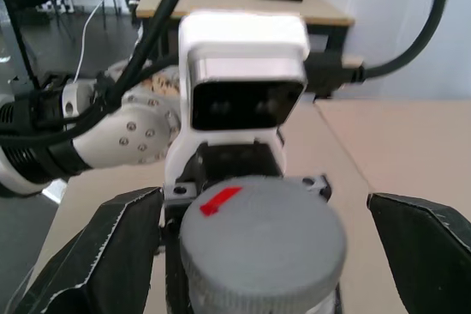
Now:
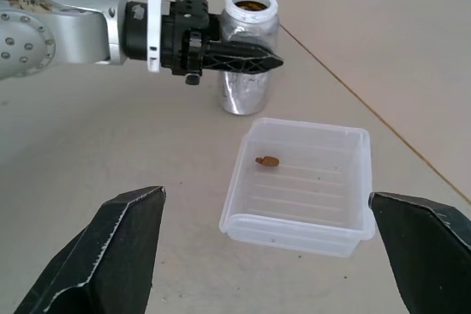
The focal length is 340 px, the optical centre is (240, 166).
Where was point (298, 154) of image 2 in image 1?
out of view
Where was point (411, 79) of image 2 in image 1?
out of view
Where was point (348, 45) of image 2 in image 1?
hidden
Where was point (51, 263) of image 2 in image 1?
on the gripper
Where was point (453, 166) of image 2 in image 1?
out of view
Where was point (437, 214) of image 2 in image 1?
on the gripper
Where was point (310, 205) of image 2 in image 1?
out of view
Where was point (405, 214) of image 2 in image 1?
on the gripper
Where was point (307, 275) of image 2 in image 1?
out of view
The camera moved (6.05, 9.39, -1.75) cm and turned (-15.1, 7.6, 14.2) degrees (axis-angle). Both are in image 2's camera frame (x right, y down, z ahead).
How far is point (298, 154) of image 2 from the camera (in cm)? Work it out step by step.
In image 1: out of view, so can't triangulate
Depth: about 31.2 cm
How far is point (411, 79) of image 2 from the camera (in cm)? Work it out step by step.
In image 1: out of view, so can't triangulate
Depth: about 39.0 cm
